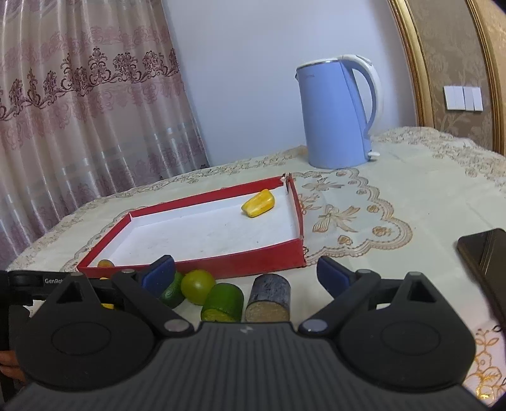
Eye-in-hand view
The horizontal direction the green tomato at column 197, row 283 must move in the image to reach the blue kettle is right.
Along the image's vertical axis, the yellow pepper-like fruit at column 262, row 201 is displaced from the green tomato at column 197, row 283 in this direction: up.
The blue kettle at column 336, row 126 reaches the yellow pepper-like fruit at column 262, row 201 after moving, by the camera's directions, 15.8cm to the left, 15.2cm down and 8.5cm back.
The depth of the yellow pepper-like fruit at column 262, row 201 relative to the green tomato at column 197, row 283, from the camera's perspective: farther.
